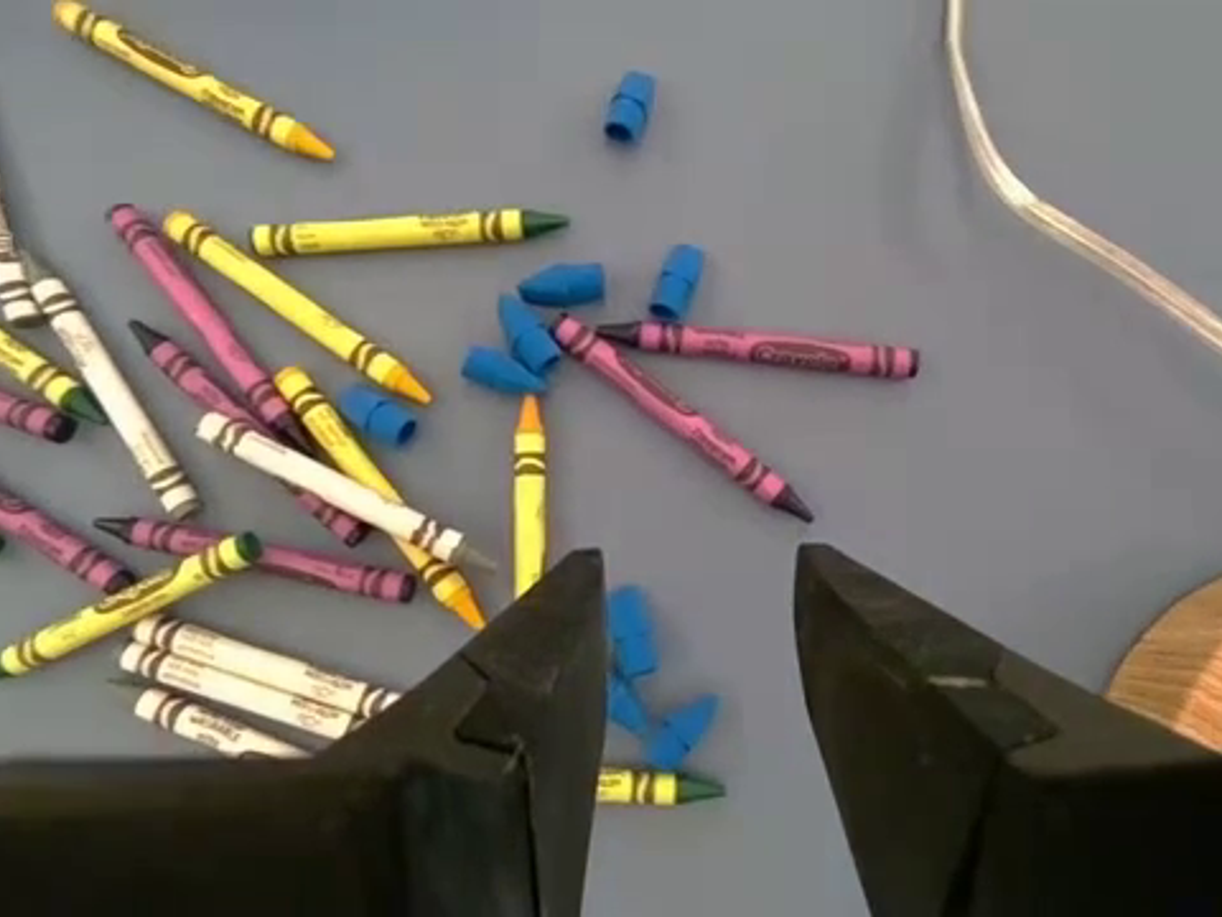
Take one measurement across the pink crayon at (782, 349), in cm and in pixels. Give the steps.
Physical span ≈ 9.2 cm
Edge pixels: (597, 328), (918, 365)
Span in pixels = √((918 - 597)² + (365 - 328)²) = 323 px
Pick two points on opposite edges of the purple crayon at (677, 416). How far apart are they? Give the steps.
Physical span ≈ 9.0 cm
Edge pixels: (556, 323), (811, 519)
Span in pixels = √((811 - 556)² + (519 - 323)²) = 322 px
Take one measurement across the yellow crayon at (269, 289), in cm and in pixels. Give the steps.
Physical span ≈ 9.3 cm
Edge pixels: (166, 217), (429, 401)
Span in pixels = √((429 - 166)² + (401 - 217)²) = 321 px
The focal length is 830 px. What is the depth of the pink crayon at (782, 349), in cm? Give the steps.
Depth = focal length · physical span / span in pixels = 830 · 9.2 / 323 = 23.6 cm
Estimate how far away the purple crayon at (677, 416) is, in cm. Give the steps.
Depth = focal length · physical span / span in pixels = 830 · 9.0 / 322 = 23.2 cm
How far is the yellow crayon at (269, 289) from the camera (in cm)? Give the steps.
Depth = focal length · physical span / span in pixels = 830 · 9.3 / 321 = 24.0 cm
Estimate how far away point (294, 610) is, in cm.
23.3
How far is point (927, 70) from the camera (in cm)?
24.9
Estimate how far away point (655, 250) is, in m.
0.24
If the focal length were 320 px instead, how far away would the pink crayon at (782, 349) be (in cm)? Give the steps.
Depth = focal length · physical span / span in pixels = 320 · 9.2 / 323 = 9.1 cm
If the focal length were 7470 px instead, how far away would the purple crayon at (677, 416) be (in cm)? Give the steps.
Depth = focal length · physical span / span in pixels = 7470 · 9.0 / 322 = 208.8 cm
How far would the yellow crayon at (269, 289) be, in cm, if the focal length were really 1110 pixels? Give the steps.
Depth = focal length · physical span / span in pixels = 1110 · 9.3 / 321 = 32.2 cm
